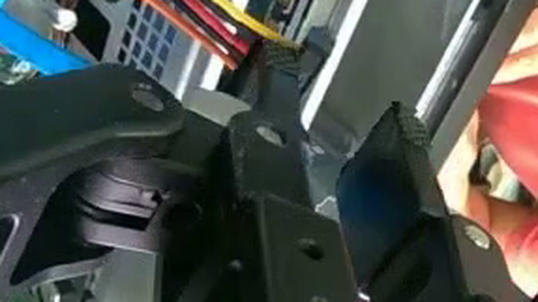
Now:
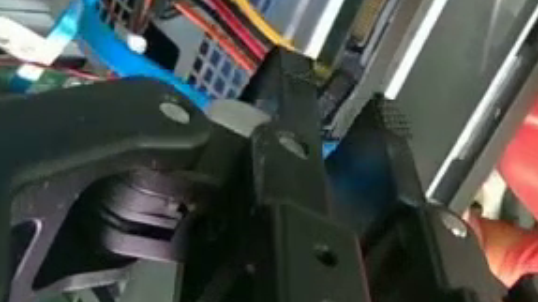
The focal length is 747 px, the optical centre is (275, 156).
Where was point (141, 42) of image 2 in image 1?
[72, 16]
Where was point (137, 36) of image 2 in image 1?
[69, 11]
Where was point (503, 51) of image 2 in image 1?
[460, 16]
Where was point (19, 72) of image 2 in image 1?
out of view
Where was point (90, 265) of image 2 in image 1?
on the gripper
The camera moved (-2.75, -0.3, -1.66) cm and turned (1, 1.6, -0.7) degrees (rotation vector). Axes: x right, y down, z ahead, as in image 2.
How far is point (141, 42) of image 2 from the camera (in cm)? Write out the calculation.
In image 1: (72, 16)
Lens distortion: small
Corrected for the turn = (72, 16) rotated by (-1, -1.6, 0.7) degrees = (52, 26)
Shift in x = 52 - 141 = -89 px
Pixels from centre = 52 - 275 = -223 px
Depth = (focal length * move right - pixels from centre * move ahead) / shift = (747 * (-2.75) - (-223) * (-1.66)) / (-89) = (-2054.25 - 370.18) / (-89) = -2424.43 / (-89) = 27.2 cm
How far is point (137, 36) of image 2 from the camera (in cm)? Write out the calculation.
In image 1: (69, 11)
Lens distortion: small
Corrected for the turn = (69, 11) rotated by (-1, -1.6, 0.7) degrees = (49, 21)
Shift in x = 49 - 137 = -88 px
Pixels from centre = 49 - 275 = -226 px
Depth = (focal length * move right - pixels from centre * move ahead) / shift = (747 * (-2.75) - (-226) * (-1.66)) / (-88) = (-2054.25 - 375.16) / (-88) = -2429.41 / (-88) = 27.6 cm
